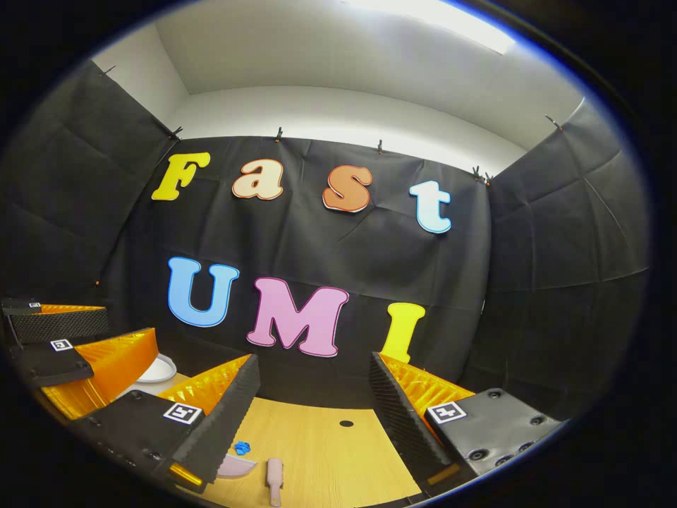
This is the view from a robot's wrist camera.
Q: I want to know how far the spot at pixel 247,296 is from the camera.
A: ~70.5 centimeters
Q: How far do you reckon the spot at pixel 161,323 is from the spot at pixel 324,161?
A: ~107.0 centimeters
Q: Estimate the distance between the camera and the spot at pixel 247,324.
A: ~69.3 centimeters
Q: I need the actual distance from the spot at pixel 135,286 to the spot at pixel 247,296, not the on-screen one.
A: ~61.5 centimeters
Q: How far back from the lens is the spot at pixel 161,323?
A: ~63.4 centimeters
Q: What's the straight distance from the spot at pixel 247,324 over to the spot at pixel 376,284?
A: ~50.2 centimeters
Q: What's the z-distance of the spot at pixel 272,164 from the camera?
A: ~76.6 centimeters
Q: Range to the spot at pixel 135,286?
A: ~61.4 centimeters
